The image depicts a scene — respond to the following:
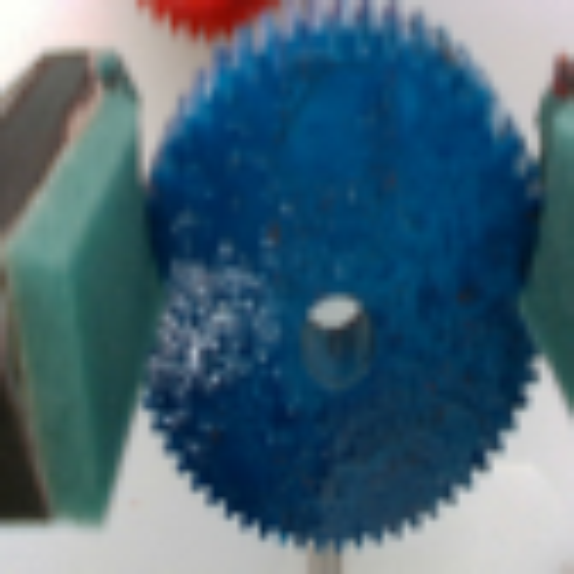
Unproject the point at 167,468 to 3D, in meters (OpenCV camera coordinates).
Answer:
(-0.069, 0.101, 0.278)

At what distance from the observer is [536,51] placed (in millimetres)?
241

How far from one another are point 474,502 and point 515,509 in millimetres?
33

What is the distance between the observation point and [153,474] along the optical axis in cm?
27.7

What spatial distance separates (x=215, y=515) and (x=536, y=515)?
20.8cm

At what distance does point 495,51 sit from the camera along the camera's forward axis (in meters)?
0.24

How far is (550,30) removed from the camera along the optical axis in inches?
9.56

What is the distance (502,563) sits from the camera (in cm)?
30.2

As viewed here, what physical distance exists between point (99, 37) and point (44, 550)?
300 millimetres

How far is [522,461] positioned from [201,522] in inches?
7.82

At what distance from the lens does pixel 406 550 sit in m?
0.29

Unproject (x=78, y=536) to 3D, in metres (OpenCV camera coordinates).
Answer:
(-0.128, 0.150, 0.283)

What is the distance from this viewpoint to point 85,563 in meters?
0.29

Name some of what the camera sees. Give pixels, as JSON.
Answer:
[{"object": "red gear", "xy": [215, 17]}]

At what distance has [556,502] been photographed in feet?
1.01
